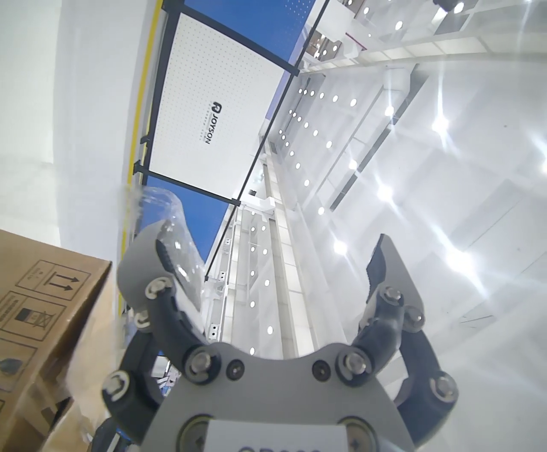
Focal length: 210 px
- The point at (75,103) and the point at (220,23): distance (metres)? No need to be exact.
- 1.25 m
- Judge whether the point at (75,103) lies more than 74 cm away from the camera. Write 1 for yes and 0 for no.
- 1
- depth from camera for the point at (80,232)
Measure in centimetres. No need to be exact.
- 155 cm
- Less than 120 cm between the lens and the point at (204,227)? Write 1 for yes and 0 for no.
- 0
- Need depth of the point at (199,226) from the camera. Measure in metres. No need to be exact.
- 2.71 m
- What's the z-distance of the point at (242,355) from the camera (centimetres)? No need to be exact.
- 6 cm
